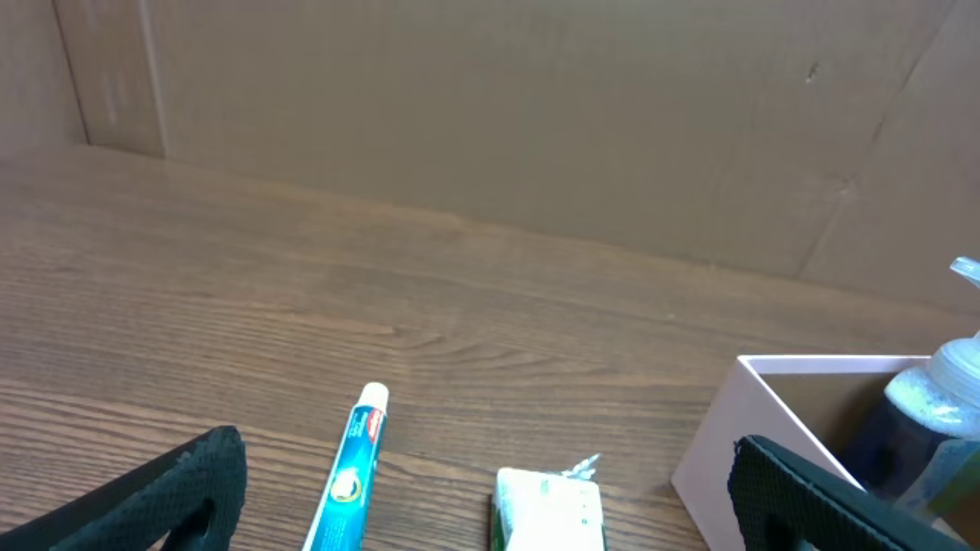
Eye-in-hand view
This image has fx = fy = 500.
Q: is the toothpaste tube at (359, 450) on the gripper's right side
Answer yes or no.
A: no
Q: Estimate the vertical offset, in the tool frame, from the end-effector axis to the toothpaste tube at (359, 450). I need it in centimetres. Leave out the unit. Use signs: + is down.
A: 13.3
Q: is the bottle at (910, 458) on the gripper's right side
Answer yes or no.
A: yes
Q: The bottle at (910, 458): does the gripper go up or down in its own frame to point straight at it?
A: down
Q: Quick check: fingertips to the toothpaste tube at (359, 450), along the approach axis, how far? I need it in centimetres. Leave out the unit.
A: 13.1
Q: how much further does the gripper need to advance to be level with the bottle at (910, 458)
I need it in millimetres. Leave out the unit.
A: 132
